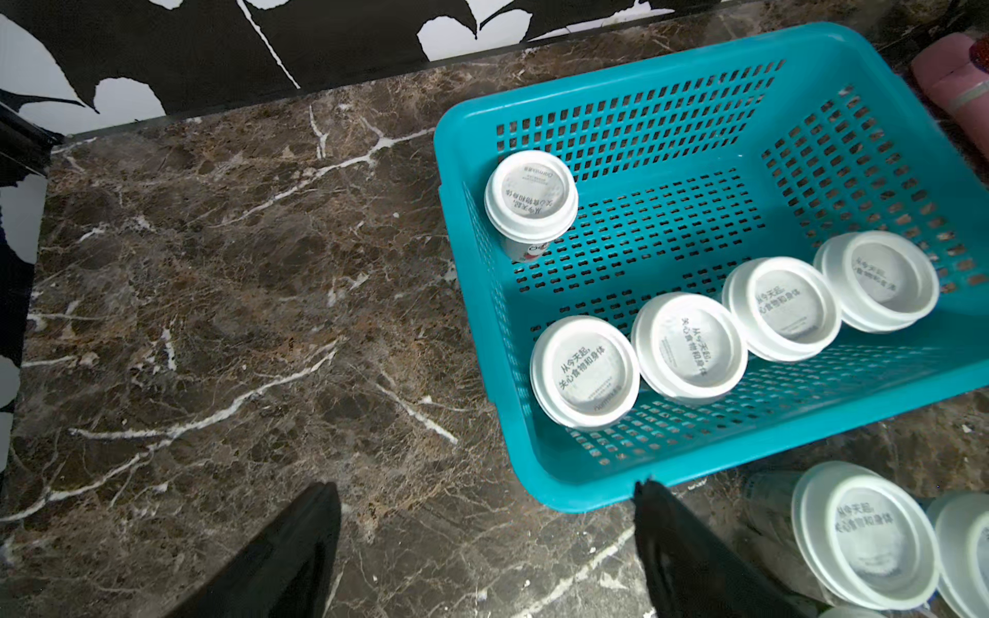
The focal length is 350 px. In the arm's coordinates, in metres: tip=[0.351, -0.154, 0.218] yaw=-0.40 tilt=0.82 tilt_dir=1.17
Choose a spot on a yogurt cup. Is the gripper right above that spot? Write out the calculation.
Yogurt cup: pixel (530, 191)
Going straight down, the gripper lands at: (485, 455)
Gap right in the picture ≈ 0.036 m
Gap up in the picture ≈ 0.181 m
Picture right, in the arm's axes = (cos(yaw), sin(yaw)) = (cos(-0.40), sin(-0.40)) = (0.921, -0.389)
Picture up, in the arm's axes = (-sin(yaw), cos(yaw)) = (0.389, 0.921)
Move = gap right × picture right + gap up × picture up = 0.036 × (0.921, -0.389) + 0.181 × (0.389, 0.921) = (0.104, 0.153) m
New position = tip + move = (0.351, -0.154) + (0.104, 0.153) = (0.455, -0.001) m
Distance to move = √(0.104² + 0.153²) = 0.185 m
Lined up (within 0.02 m)? 0.185 ≥ 0.02, so no
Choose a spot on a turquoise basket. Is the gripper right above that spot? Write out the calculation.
Turquoise basket: pixel (736, 151)
Going straight down, the gripper lands at: (485, 455)
Gap right in the picture ≈ 0.260 m
Gap up in the picture ≈ 0.272 m
Picture right, in the arm's axes = (cos(yaw), sin(yaw)) = (cos(-0.40), sin(-0.40)) = (0.921, -0.389)
Picture up, in the arm's axes = (-sin(yaw), cos(yaw)) = (0.389, 0.921)
Move = gap right × picture right + gap up × picture up = 0.260 × (0.921, -0.389) + 0.272 × (0.389, 0.921) = (0.345, 0.149) m
New position = tip + move = (0.351, -0.154) + (0.345, 0.149) = (0.696, -0.005) m
Distance to move = √(0.345² + 0.149²) = 0.376 m
Lined up (within 0.02 m)? 0.376 ≥ 0.02, so no
